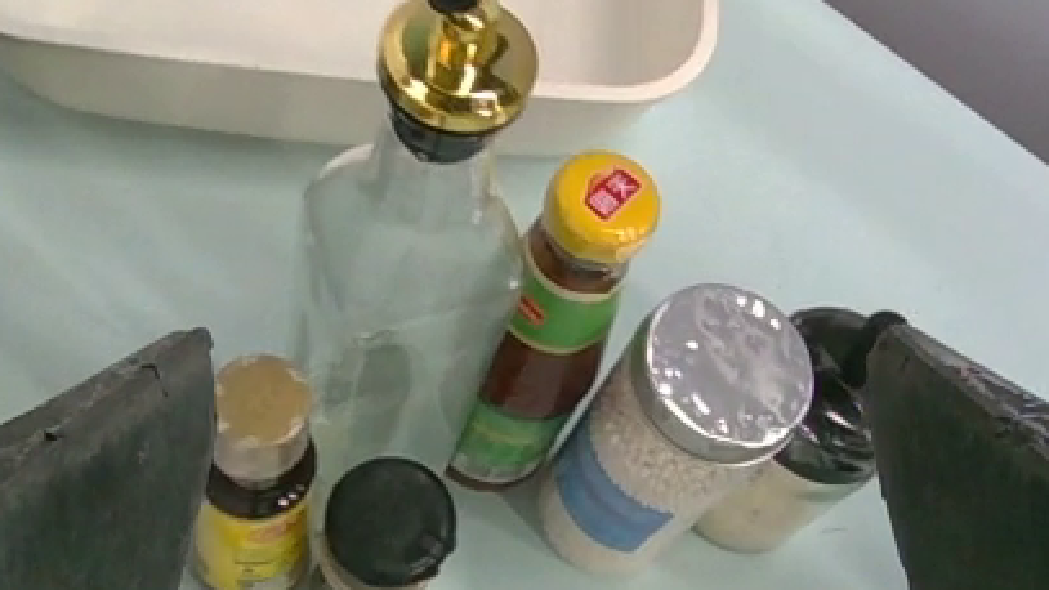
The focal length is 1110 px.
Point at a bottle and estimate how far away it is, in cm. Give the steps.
Pixel: (411, 240)
Opposite edges: (302, 201), (510, 218)
Span in pixels = √((510 − 302)² + (218 − 201)²) = 209 px
Physical span ≈ 5.6 cm
Depth = focal length × physical span ÷ span in pixels = 1110 × 5.6 ÷ 209 = 29.7 cm
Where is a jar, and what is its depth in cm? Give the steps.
Pixel: (692, 416)
Opposite edges: (601, 388), (744, 480)
Span in pixels = √((744 − 601)² + (480 − 388)²) = 170 px
Physical span ≈ 5.4 cm
Depth = focal length × physical span ÷ span in pixels = 1110 × 5.4 ÷ 170 = 35.3 cm
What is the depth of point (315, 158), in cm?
52.9
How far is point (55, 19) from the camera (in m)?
0.533
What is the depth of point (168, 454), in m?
0.132
